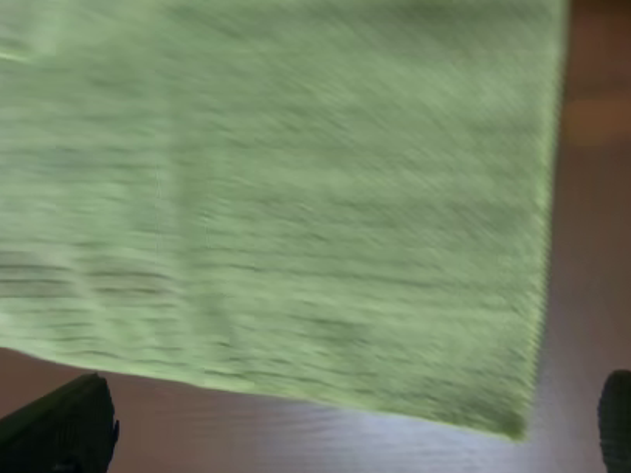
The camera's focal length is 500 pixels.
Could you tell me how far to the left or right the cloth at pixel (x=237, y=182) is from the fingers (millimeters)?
left 47 millimeters
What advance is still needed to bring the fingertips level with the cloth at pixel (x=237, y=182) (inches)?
5.0 inches
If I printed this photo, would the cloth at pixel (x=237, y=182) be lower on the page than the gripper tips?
no
